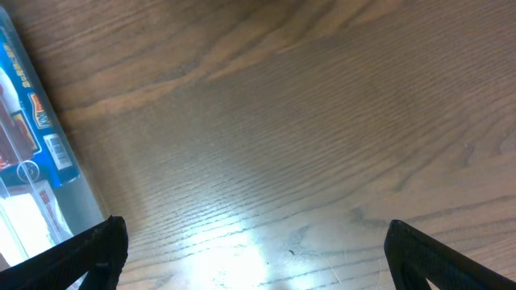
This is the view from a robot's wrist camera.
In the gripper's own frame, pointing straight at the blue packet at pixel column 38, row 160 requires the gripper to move down.
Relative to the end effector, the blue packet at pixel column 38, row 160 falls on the left.
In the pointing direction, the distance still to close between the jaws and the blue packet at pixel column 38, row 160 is 5.4 inches.
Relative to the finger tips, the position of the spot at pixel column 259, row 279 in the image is lower.
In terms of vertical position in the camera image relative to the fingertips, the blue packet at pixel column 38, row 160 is further up.
